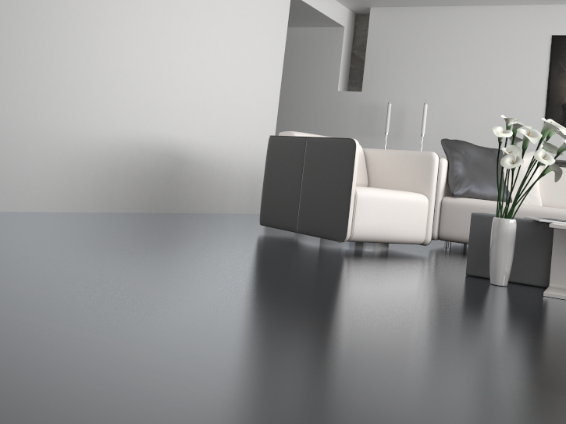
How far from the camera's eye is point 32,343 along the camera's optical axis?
145 centimetres

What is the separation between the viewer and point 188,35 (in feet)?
17.9

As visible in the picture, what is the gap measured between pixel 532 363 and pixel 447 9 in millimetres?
6438

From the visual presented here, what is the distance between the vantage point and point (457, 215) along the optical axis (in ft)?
16.4

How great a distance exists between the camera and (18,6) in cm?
401

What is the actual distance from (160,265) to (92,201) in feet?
7.52

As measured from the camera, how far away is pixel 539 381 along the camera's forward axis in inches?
62.2

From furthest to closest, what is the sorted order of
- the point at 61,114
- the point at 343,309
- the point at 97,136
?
the point at 97,136 → the point at 61,114 → the point at 343,309

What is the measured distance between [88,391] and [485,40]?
695 centimetres

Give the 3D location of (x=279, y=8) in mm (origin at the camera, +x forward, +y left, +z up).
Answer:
(6669, 41, 2023)

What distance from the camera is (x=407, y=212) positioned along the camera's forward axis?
14.1 ft

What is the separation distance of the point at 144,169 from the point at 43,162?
38.6 inches

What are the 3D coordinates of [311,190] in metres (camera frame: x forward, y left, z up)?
(4.27, -0.17, 0.14)

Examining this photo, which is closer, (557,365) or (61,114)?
(557,365)

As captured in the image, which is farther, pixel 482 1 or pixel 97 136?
pixel 482 1

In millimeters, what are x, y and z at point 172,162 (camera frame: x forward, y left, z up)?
(5513, 886, 396)

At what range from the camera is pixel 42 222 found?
3773 mm

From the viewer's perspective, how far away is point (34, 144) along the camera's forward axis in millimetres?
4286

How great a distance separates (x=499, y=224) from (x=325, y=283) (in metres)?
1.00

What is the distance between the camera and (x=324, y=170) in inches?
165

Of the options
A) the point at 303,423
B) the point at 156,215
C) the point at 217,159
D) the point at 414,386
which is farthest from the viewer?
the point at 217,159

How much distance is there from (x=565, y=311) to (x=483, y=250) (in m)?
0.81
